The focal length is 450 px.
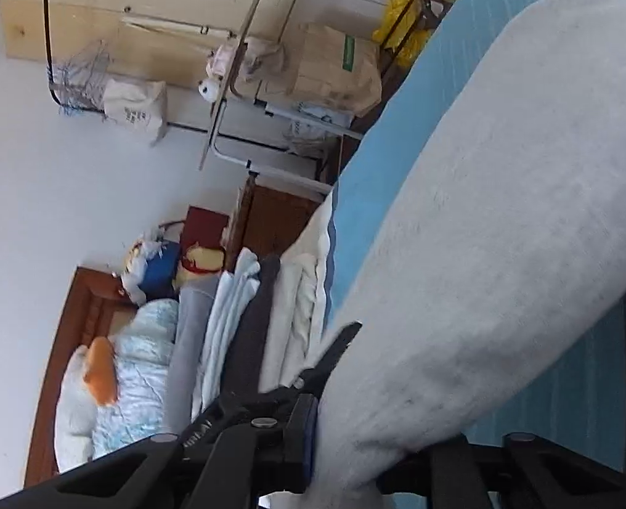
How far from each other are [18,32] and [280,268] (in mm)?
2194

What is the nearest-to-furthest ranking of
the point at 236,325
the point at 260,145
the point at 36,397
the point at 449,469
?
the point at 449,469, the point at 236,325, the point at 36,397, the point at 260,145

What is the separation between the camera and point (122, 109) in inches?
71.11

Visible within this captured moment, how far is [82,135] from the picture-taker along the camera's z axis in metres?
1.876

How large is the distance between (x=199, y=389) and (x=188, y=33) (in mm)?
1807

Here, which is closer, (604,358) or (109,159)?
(604,358)

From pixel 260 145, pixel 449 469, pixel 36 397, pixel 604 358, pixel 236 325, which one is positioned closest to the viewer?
pixel 449 469

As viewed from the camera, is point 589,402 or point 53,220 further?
point 53,220

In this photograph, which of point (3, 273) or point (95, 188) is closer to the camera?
point (3, 273)

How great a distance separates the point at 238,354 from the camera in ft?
2.055

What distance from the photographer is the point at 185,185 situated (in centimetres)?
192.0

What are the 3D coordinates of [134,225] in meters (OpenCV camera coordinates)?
(-0.718, -0.129, 1.752)

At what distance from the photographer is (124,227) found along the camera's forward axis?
1.733 meters

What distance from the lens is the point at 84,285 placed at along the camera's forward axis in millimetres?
1536

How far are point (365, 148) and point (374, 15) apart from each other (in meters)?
1.388

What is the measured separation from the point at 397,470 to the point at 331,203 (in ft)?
2.224

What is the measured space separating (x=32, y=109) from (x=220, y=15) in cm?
100.1

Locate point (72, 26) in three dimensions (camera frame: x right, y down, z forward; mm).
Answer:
(-1158, -1123, 1799)

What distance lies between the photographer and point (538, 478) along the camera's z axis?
6.6 cm

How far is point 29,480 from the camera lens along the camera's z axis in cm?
112.9

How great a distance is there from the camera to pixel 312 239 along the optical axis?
80.7 cm

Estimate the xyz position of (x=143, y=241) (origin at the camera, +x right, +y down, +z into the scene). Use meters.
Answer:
(-0.559, -0.050, 1.453)

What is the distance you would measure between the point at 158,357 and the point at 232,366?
0.345 m
